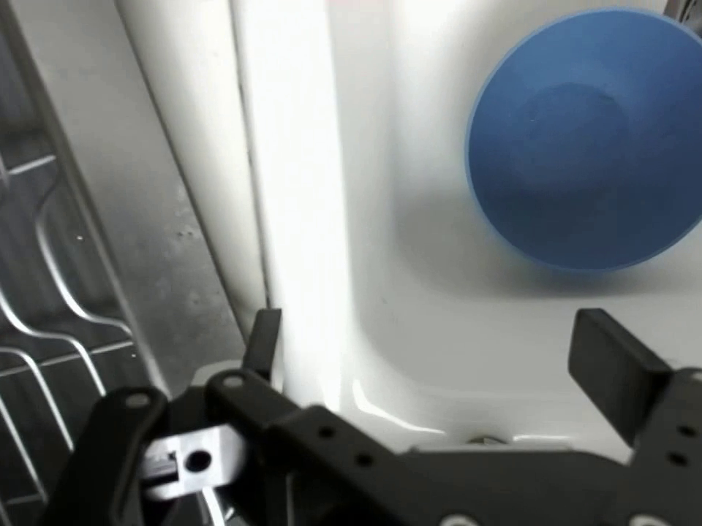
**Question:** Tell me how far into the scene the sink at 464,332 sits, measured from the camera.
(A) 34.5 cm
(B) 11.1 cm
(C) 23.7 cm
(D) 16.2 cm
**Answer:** (A)

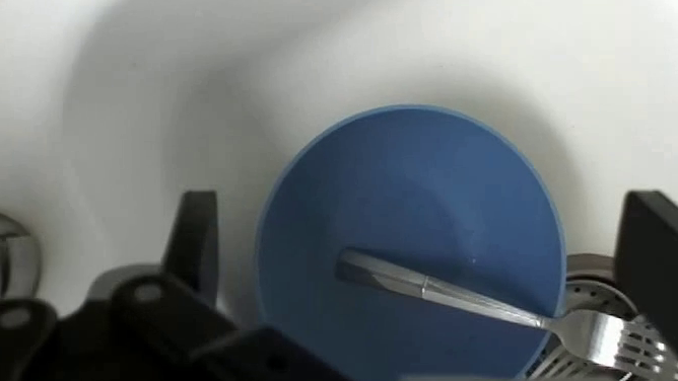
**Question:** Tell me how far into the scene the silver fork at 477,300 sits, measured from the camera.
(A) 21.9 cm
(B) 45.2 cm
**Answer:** (B)

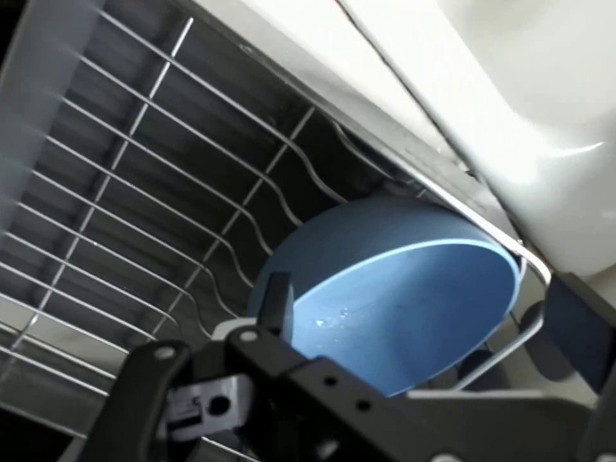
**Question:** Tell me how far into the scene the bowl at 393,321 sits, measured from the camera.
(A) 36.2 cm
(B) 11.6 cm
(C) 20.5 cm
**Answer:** (A)

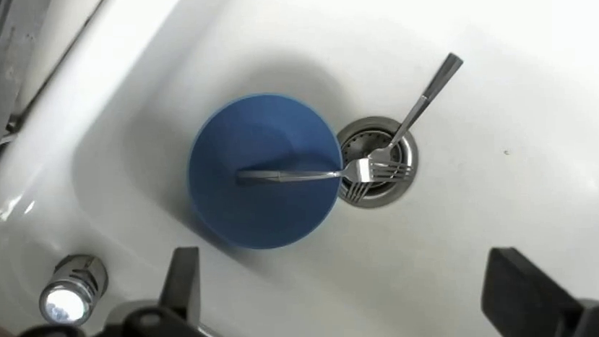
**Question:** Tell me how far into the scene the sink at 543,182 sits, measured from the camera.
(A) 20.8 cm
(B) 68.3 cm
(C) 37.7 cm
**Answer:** (B)

